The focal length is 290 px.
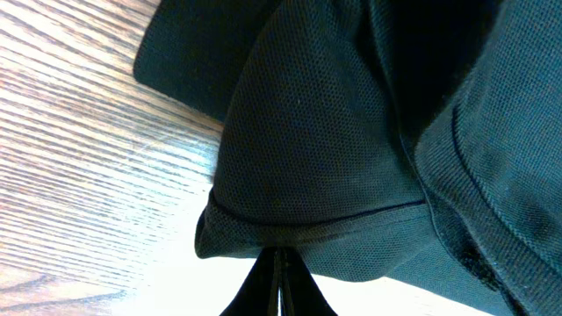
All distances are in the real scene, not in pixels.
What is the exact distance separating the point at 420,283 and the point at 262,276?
0.359 feet

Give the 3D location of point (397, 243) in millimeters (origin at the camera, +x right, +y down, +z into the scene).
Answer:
(45, 34, 112)

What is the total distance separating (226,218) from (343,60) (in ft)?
0.207

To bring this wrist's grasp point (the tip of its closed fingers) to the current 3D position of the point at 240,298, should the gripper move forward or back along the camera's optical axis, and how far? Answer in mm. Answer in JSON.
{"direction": "back", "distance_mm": 35}

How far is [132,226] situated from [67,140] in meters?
0.042

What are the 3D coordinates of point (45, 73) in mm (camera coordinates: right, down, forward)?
(-78, -28, 93)

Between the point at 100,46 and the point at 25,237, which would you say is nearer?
the point at 100,46

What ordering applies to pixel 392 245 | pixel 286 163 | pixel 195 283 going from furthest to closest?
pixel 195 283
pixel 392 245
pixel 286 163

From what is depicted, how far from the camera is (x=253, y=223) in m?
0.096

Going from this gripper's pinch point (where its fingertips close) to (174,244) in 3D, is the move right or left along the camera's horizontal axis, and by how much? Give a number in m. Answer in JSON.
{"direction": "left", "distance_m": 0.047}

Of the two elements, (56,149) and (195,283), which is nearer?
(56,149)

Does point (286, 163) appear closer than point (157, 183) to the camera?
Yes

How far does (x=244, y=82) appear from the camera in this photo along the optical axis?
85mm

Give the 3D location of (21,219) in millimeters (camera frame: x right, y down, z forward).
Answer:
(-106, 25, 115)

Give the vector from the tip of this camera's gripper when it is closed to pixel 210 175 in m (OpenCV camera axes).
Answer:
(-0.027, -0.027, 0.017)

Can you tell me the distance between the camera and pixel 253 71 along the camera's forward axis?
0.272 feet

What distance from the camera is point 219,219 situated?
0.320 feet

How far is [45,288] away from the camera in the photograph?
0.131 meters

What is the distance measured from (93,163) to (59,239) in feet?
0.139

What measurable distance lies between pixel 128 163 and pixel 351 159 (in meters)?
0.082

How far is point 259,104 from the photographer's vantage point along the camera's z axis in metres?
0.085

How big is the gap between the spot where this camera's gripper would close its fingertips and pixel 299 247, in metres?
0.008

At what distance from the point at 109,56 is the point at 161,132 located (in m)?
0.029

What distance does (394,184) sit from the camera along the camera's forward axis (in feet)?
0.334

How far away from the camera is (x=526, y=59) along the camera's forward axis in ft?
0.298

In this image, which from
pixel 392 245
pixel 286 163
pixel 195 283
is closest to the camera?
pixel 286 163

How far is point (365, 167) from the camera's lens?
9.4cm
